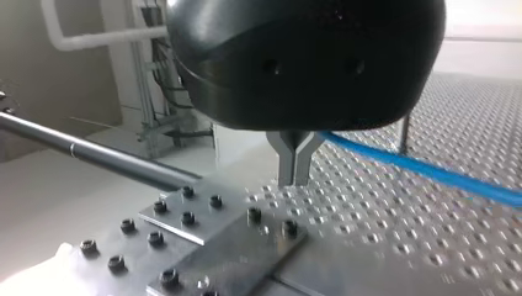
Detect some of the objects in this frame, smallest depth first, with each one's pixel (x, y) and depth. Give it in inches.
- black bolt: [169, 278], 8.2 in
- black bolt: [116, 264], 8.8 in
- metal plate: [236, 260], 8.9 in
- metal plate: [145, 263], 9.1 in
- black bolt: [88, 247], 9.4 in
- black bolt: [155, 239], 9.7 in
- black bolt: [289, 228], 9.8 in
- black bolt: [127, 226], 10.3 in
- black bolt: [254, 213], 10.4 in
- metal plate: [376, 228], 10.5 in
- black bolt: [187, 218], 10.6 in
- metal plate: [209, 221], 10.8 in
- black bolt: [159, 207], 11.2 in
- black bolt: [216, 201], 11.5 in
- black bolt: [187, 191], 12.1 in
- metal rod: [166, 178], 16.3 in
- white pipe: [57, 37], 60.3 in

